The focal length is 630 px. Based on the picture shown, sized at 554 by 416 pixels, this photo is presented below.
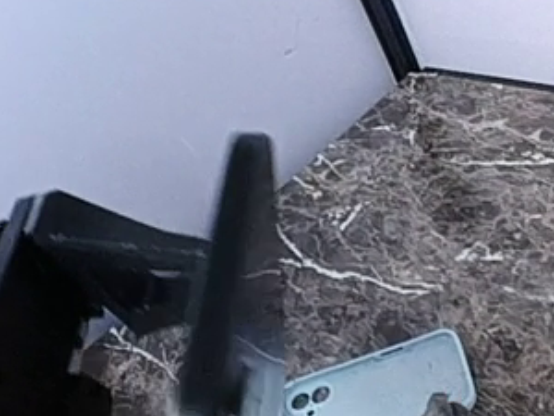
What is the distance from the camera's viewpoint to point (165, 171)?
2.403 feet

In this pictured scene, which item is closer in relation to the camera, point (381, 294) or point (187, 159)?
point (381, 294)

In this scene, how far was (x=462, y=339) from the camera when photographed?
0.481 meters

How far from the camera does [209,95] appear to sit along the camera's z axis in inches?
29.11

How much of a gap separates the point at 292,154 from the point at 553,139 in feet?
1.134

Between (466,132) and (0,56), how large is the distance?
506mm

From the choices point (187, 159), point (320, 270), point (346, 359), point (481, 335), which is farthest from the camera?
point (187, 159)

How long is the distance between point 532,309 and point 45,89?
20.31 inches

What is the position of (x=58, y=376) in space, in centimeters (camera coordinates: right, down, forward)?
(-7.2, 5.8, 20.0)

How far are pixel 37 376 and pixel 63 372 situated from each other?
0.016 metres

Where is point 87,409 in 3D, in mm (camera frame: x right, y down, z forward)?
(-63, 71, 206)

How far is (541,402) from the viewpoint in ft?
1.331

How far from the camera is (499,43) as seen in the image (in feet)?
2.347

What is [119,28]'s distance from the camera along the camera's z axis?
2.155ft

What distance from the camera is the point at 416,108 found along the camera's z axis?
2.508 feet

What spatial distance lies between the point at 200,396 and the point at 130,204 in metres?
0.639

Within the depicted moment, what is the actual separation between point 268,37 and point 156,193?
9.30 inches

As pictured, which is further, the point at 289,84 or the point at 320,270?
the point at 289,84

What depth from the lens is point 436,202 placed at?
24.26 inches

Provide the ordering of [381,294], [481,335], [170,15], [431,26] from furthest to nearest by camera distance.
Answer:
[431,26] → [170,15] → [381,294] → [481,335]

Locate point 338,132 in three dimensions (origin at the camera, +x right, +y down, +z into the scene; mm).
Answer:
(85, -103, 864)

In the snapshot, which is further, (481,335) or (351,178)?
(351,178)

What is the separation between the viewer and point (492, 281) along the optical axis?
50.8 cm
